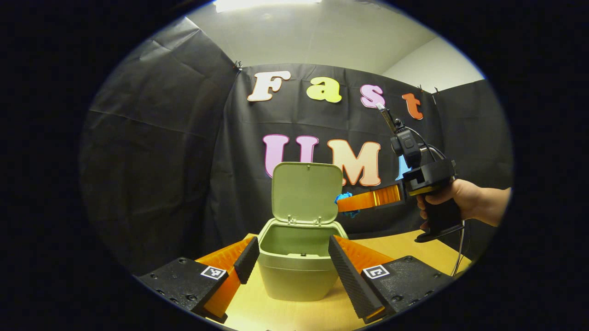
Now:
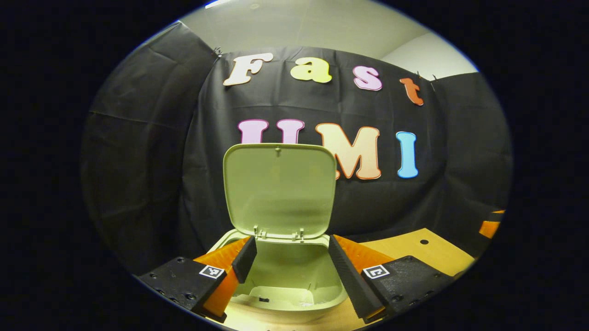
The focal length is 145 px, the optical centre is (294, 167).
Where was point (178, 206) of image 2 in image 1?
[204, 206]
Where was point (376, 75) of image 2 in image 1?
[380, 93]
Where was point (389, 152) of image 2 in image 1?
[388, 164]
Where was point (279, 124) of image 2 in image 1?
[297, 139]
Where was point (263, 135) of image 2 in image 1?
[285, 149]
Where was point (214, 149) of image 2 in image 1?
[240, 158]
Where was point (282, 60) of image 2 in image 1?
[299, 79]
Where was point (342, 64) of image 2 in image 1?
[350, 83]
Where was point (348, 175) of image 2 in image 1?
[352, 182]
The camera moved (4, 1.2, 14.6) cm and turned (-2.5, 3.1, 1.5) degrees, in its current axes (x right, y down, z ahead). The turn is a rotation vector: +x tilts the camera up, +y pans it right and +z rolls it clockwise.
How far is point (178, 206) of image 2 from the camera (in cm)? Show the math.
Same point in image 1: (204, 206)
Lens distortion: too large to triangulate
Estimated depth ≈ 55.8 cm
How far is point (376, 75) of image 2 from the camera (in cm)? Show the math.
Same point in image 1: (380, 93)
Lens distortion: too large to triangulate
Estimated depth ≈ 61.2 cm
